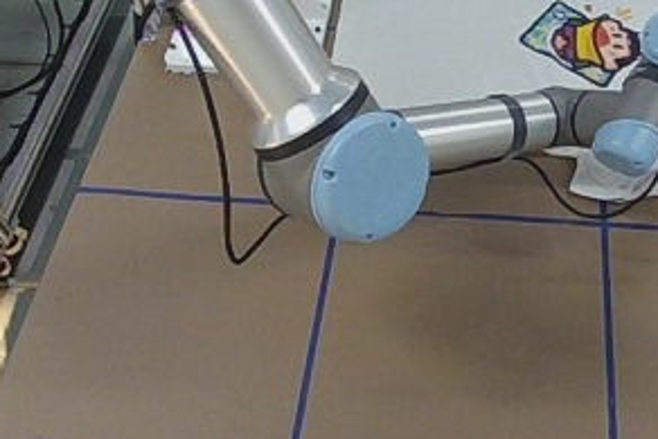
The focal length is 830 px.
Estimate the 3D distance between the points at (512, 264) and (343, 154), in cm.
55.4
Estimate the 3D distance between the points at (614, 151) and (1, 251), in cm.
179.0
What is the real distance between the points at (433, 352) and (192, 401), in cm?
31.9
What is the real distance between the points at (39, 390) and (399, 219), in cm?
63.2
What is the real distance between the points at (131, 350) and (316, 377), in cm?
25.5
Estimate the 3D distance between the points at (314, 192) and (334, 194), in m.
0.023
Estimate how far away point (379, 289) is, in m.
1.177
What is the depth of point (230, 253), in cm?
119.5
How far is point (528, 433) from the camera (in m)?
1.055
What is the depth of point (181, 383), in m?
1.090
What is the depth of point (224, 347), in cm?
112.0
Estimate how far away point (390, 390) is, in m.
1.084
